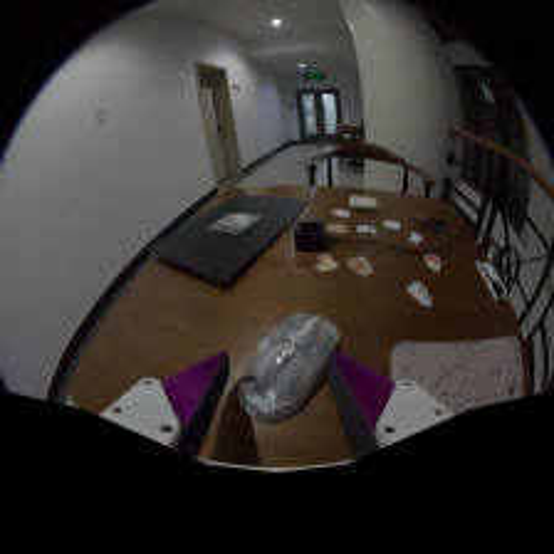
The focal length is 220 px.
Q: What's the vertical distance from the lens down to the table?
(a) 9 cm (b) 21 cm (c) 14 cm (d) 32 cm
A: (b)
